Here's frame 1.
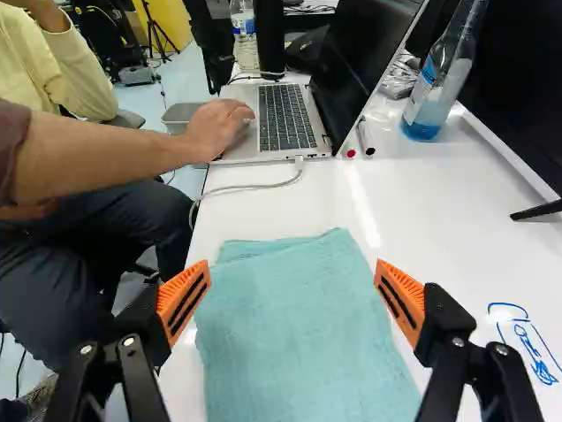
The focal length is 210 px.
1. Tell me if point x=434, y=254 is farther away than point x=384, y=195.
No.
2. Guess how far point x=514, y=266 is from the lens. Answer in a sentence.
Relative to the camera, point x=514, y=266 sits at a depth of 23.7 cm.
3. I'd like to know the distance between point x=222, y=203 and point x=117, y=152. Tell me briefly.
Straight-line distance, point x=222, y=203 to point x=117, y=152: 14.6 cm.
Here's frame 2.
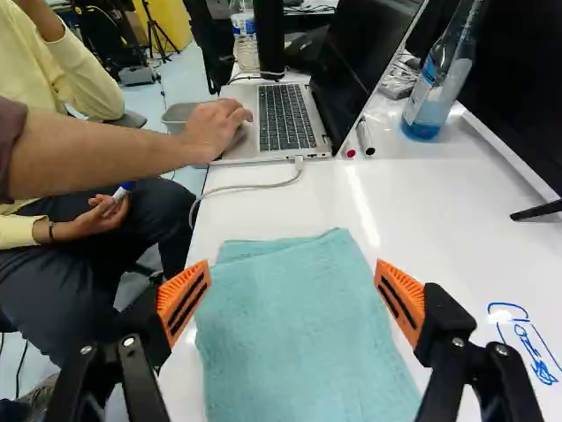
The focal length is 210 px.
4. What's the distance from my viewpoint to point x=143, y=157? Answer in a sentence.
Judging by eye, point x=143, y=157 is 31.0 cm from the camera.
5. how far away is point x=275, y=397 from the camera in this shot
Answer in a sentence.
From the viewpoint of this photo, point x=275, y=397 is 16.0 cm away.
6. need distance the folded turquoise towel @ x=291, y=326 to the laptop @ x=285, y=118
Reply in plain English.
Straight-line distance, the folded turquoise towel @ x=291, y=326 to the laptop @ x=285, y=118: 39.3 cm.
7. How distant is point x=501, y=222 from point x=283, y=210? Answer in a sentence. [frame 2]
The vector from point x=283, y=210 to point x=501, y=222 has a length of 30.9 cm.
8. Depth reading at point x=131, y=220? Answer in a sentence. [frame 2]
Point x=131, y=220 has a depth from the camera of 54.9 cm.
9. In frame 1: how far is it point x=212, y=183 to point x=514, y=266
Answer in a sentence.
The distance from point x=212, y=183 to point x=514, y=266 is 42.5 cm.
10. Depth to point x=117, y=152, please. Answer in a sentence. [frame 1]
The estimated depth of point x=117, y=152 from the camera is 28.5 cm.
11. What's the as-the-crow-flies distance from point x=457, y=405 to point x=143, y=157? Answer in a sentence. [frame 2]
The real-world distance between point x=457, y=405 and point x=143, y=157 is approximately 38.6 cm.
